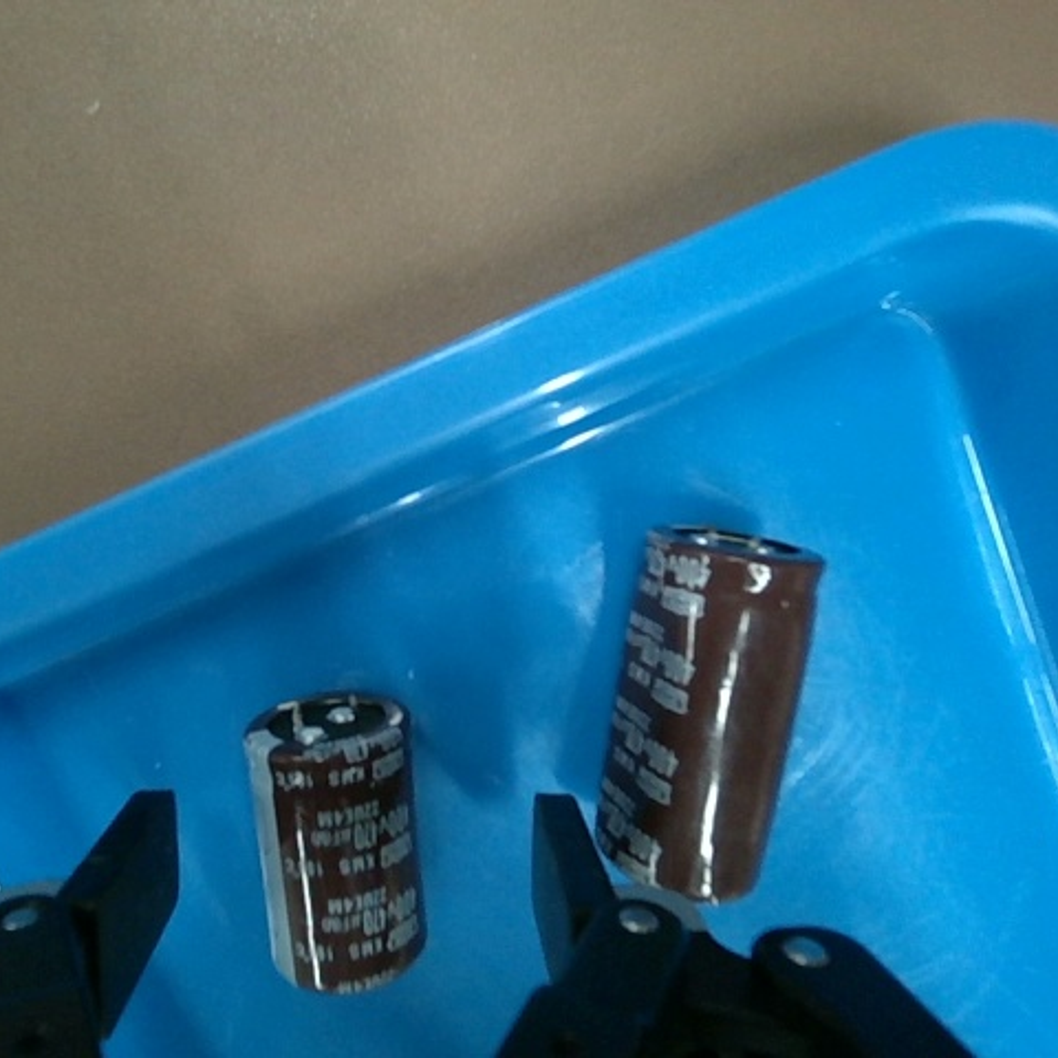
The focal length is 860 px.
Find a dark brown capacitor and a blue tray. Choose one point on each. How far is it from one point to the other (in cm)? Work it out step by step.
Dark brown capacitor: pixel (724, 600), depth ≈ 13.7 cm
Blue tray: pixel (856, 373), depth ≈ 15.6 cm
Offset across the image ≈ 5.1 cm
Depth offset = 15.6 − 13.7 = 1.9 cm
Distance = √(offset across the image² + depth offset²) = √(5.1² + 1.9²) = 5.4 cm
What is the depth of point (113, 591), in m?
0.136
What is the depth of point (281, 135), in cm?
15.4
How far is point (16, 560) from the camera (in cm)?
13.5
